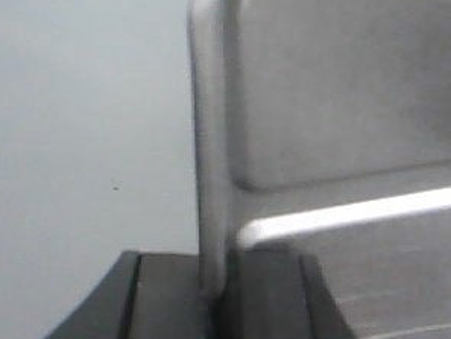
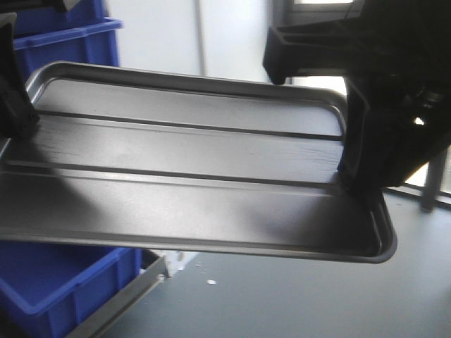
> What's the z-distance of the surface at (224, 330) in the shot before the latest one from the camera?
approximately 0.108 m
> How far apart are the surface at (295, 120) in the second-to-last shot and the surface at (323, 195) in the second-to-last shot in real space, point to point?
approximately 0.016 m
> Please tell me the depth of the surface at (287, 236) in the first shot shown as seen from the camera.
approximately 0.131 m
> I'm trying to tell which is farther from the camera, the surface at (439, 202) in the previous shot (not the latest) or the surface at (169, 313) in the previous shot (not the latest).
the surface at (439, 202) in the previous shot (not the latest)
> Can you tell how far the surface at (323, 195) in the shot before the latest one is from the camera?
approximately 0.138 m
